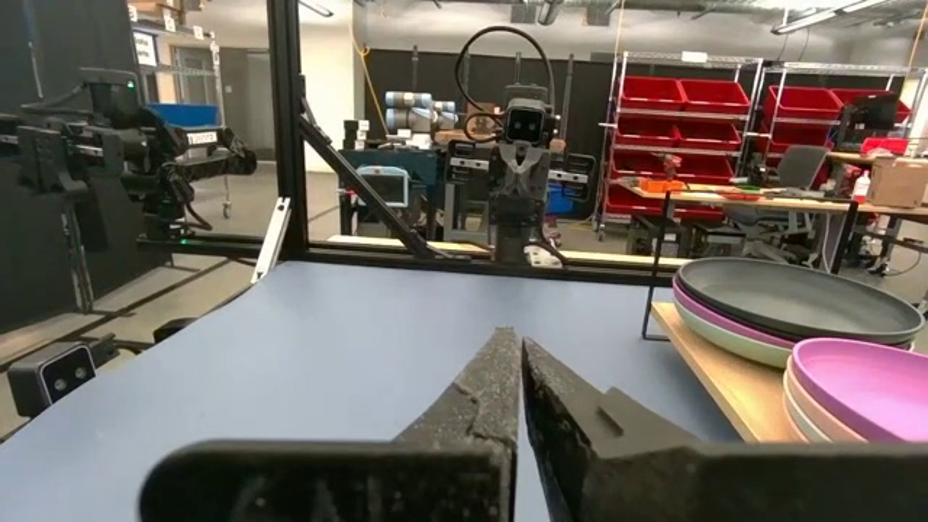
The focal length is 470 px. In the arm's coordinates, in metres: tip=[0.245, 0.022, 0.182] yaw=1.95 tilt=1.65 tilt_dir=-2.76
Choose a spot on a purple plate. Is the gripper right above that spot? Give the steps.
Purple plate: pixel (862, 377)
Spot straight below the gripper: below the image
Gap right in the image ≈ 0.260 m
Gap up in the image ≈ 0.180 m
Image right, in the arm's axes = (cos(yaw), sin(yaw)) = (cos(1.95), sin(1.95)) = (-0.370, 0.929)
Image up, in the arm's axes = (-sin(yaw), cos(yaw)) = (-0.929, -0.370)
Move = gap right · image right + gap up · image up = 0.260 · (-0.370, 0.929) + 0.180 · (-0.929, -0.370) = (-0.263, 0.175) m
Goal = tip + move = (0.245, 0.022) + (-0.263, 0.175) = (-0.018, 0.197) m
Length of the move = √((-0.263)² + 0.175²) = 0.316 m
Lined up (within 0.02 m)? 0.316 ≥ 0.02, so no
